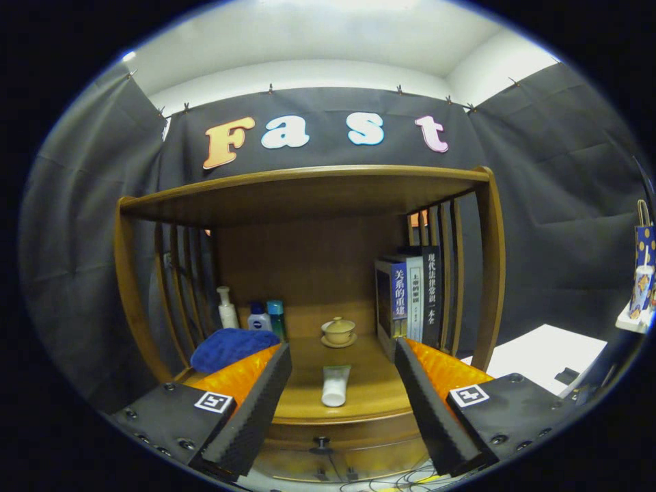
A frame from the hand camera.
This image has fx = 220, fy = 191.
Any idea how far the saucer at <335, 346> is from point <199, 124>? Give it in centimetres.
Approximately 140.7 centimetres
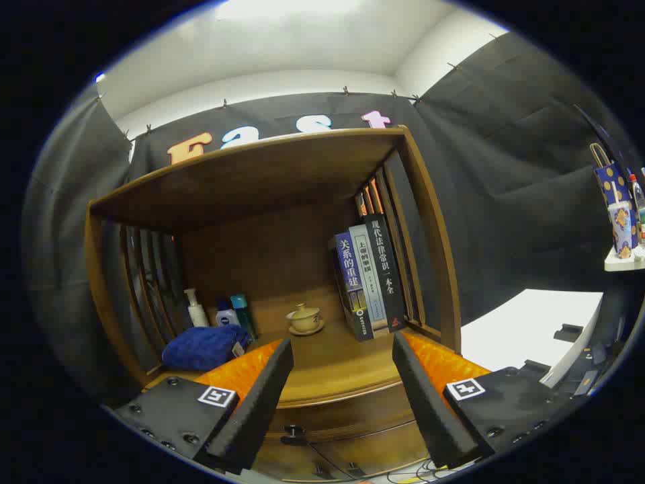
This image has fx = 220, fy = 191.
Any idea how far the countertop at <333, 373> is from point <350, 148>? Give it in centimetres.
Approximately 42.4 centimetres
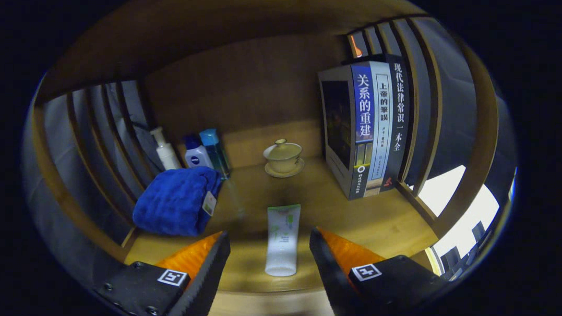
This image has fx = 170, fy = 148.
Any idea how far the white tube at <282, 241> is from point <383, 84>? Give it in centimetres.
Approximately 27.4 centimetres
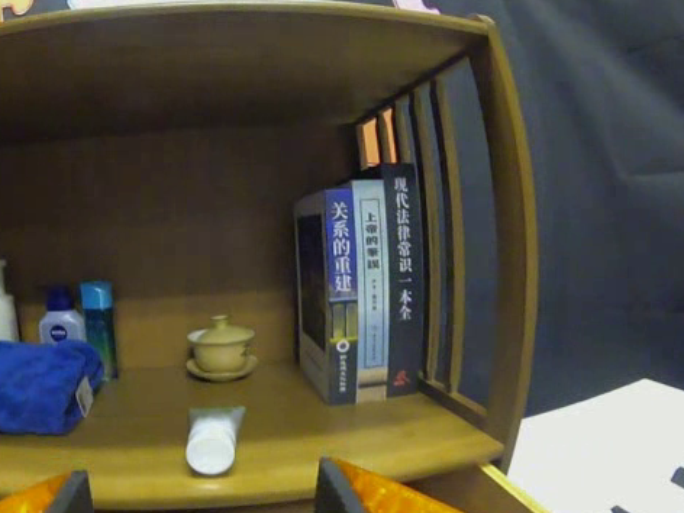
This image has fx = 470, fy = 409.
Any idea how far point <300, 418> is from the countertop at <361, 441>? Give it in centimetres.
Approximately 8.1 centimetres
